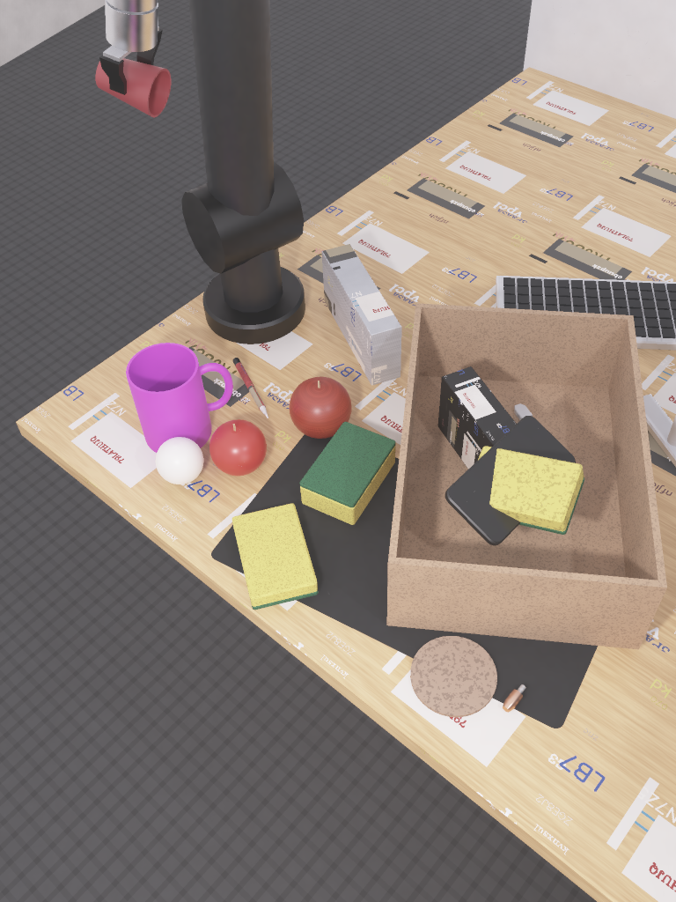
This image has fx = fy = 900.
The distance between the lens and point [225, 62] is 37 inches.
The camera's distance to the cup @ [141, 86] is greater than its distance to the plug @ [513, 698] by 14 inches.
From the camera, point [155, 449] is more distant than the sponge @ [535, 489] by 8 inches.
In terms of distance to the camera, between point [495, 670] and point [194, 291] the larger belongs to point [194, 291].
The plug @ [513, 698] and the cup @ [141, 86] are 37 inches apart.
